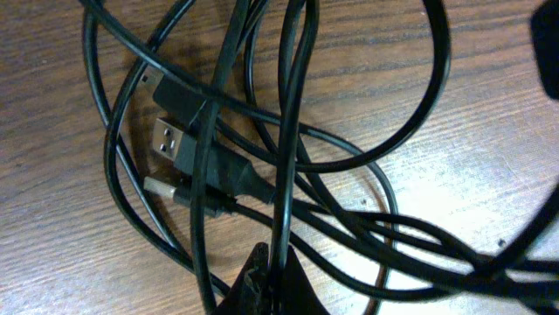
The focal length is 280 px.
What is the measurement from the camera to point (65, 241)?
0.105 m

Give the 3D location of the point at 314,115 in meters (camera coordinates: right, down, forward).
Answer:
(0.014, -0.018, 0.120)

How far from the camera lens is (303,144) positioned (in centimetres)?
12.1

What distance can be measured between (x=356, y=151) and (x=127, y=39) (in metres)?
0.094

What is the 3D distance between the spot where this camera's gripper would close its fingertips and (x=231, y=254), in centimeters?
3.4

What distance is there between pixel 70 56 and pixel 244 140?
66 millimetres

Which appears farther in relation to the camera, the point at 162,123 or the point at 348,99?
the point at 348,99

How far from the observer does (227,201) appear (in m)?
0.111

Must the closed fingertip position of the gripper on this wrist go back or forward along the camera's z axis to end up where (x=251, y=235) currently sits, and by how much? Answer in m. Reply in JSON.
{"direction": "forward", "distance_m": 0.027}

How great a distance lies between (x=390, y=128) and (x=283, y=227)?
7.9 centimetres

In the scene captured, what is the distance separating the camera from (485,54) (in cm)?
13.6

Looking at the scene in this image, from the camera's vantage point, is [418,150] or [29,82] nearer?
[29,82]

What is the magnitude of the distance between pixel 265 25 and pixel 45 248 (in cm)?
11.8

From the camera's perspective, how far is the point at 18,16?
9.1cm

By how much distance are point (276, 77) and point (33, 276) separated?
0.118m

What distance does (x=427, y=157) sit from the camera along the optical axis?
0.138m

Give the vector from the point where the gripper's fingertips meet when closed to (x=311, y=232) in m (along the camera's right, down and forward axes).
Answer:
(0.015, 0.000, 0.034)

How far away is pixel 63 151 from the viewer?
10.0cm

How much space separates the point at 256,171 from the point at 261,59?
4.5 centimetres

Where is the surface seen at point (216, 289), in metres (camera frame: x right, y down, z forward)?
(-0.027, 0.056, 0.120)

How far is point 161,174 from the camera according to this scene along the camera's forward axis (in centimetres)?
10.8

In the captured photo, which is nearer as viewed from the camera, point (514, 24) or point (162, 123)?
point (162, 123)

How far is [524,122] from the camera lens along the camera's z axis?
14.9 cm

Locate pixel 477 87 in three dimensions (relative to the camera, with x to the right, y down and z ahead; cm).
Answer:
(9.7, -3.5, 13.8)

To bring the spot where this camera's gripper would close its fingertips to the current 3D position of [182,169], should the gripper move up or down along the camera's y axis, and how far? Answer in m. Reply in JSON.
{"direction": "up", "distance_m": 0.030}
